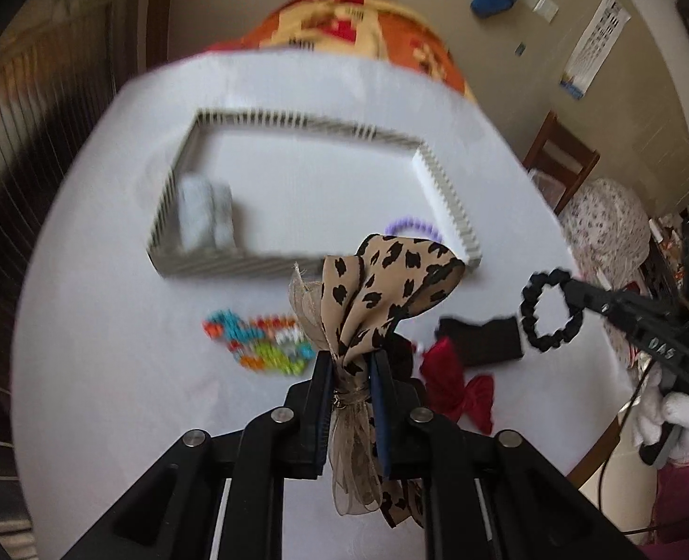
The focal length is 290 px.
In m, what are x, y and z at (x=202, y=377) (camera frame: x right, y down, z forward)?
(-0.109, 0.074, 0.193)

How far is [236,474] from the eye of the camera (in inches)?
2.05

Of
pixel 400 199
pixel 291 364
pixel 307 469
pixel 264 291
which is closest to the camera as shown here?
pixel 307 469

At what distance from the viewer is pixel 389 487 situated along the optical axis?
0.104 meters

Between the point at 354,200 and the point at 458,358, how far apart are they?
0.685ft

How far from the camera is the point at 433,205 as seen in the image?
0.372m

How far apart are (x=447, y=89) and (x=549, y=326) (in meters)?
0.509

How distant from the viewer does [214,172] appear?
0.953 ft

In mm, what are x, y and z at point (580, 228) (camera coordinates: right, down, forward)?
(1157, -264, 1060)

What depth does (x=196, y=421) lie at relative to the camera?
175 mm

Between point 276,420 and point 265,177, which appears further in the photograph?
point 265,177

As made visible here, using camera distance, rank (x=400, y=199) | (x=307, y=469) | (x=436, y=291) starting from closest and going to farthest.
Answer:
(x=307, y=469), (x=436, y=291), (x=400, y=199)

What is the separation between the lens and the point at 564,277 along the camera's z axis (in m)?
0.177

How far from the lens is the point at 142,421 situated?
0.521 feet

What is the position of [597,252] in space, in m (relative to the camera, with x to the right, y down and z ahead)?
(1.265, -0.144, 1.034)

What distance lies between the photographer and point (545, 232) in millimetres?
469

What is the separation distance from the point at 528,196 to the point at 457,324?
0.448 m

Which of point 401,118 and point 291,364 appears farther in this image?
point 401,118

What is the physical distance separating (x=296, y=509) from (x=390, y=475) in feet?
0.539

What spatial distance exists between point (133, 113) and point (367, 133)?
36.6 cm

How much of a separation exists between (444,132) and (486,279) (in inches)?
12.19

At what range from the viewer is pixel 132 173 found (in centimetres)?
25.7

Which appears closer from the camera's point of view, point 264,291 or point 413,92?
point 264,291
